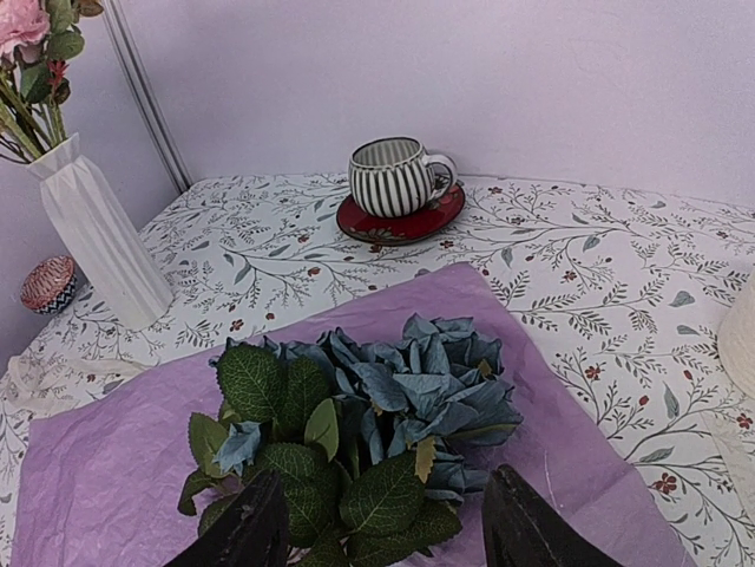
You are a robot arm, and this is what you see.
In the image, the sideways direction away from the grey striped mug for the gripper is left.
Centring the white vase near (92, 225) horizontally in the photo means moving it to the right.
